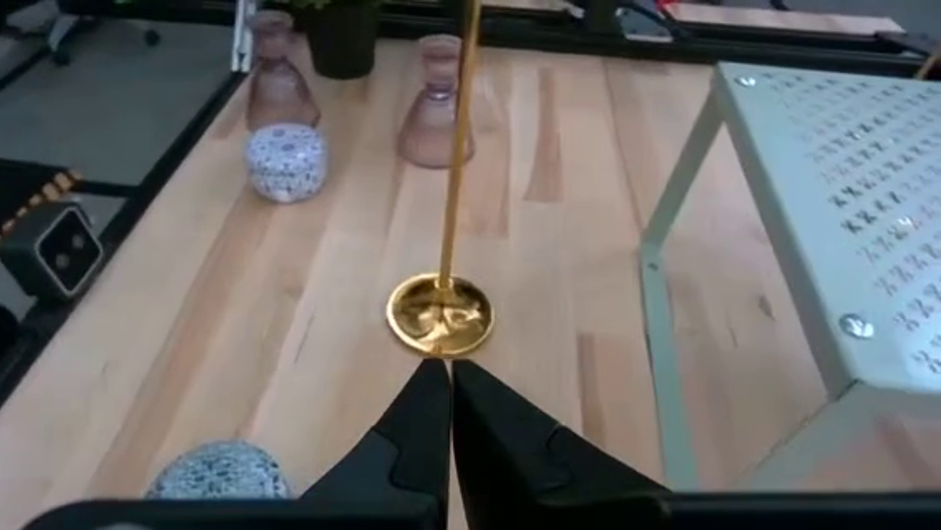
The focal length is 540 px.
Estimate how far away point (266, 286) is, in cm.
36.2
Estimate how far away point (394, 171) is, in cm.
45.3
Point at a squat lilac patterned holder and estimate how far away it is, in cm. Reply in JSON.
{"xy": [286, 152], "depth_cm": 39.7}
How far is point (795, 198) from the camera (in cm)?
21.5
